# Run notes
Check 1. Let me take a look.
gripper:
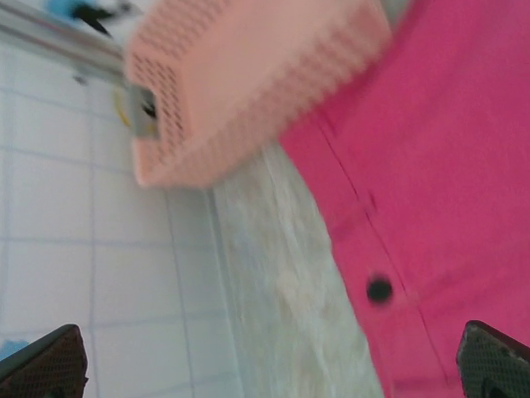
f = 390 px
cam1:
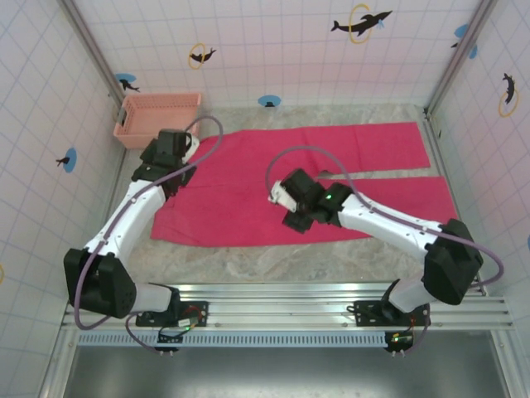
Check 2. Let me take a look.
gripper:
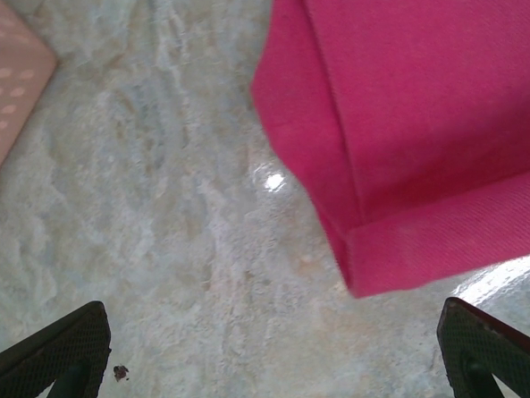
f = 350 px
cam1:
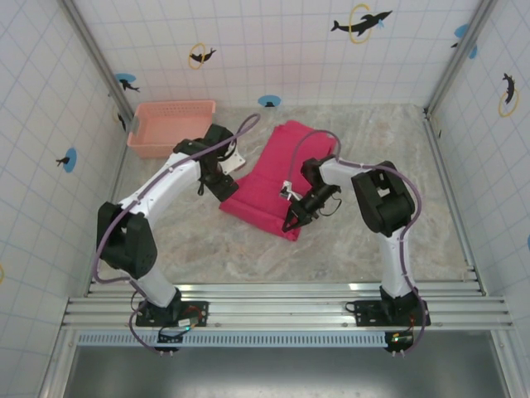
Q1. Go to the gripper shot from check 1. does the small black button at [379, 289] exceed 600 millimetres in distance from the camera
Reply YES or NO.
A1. NO

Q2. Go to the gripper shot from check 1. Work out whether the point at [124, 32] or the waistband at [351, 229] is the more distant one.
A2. I'd go with the point at [124, 32].

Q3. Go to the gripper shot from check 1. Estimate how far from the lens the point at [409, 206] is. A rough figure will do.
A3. I'd estimate 289 millimetres.

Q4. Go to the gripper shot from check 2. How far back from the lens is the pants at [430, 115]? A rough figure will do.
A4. 174 millimetres, roughly.

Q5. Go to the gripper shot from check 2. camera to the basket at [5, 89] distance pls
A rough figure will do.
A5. About 224 millimetres.

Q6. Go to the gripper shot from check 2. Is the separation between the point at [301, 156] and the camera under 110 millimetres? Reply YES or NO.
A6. NO

